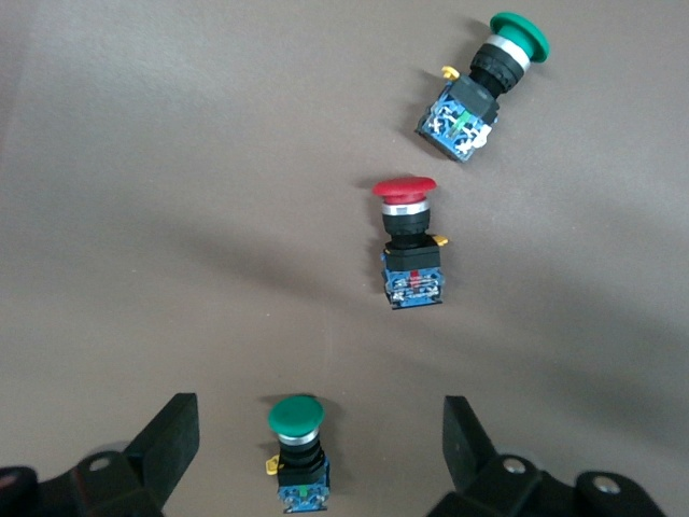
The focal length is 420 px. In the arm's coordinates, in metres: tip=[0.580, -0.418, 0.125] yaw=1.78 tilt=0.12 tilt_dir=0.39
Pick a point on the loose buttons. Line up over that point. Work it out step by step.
Loose buttons: at (319, 420)
Spot straight below the gripper: (329, 315)
Error right in the image ≈ -0.008 m
Error up in the image ≈ -0.067 m
Image right, in the arm's axes = (cos(yaw), sin(yaw)) = (cos(1.78), sin(1.78)) = (-0.208, 0.978)
Image up, in the arm's axes = (-sin(yaw), cos(yaw)) = (-0.978, -0.208)
Move = error right * image right + error up * image up = -0.008 * (-0.208, 0.978) + (-0.067) * (-0.978, -0.208) = (0.067, 0.006) m
Goal = tip + move = (0.580, -0.418) + (0.067, 0.006) = (0.647, -0.412) m
Distance to move = sqrt(0.067^2 + 0.006^2) = 0.067 m
Already lined up (within 0.02 m)? 0.067 >= 0.02, so no
